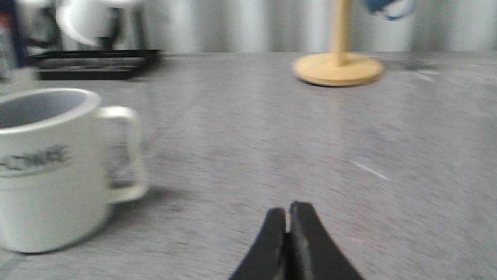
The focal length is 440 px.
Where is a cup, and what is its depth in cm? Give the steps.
Pixel: (57, 194)
Opposite edges: (73, 88), (73, 242)
Size in the image = 242 - 88 = 154 px
True size ≈ 11.2 cm
Distance = focal length × true size / size in the image = 440 × 11.2 / 154 = 32.0 cm
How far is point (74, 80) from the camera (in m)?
0.687
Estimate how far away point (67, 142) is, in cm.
29.5
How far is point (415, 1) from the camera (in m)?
0.747
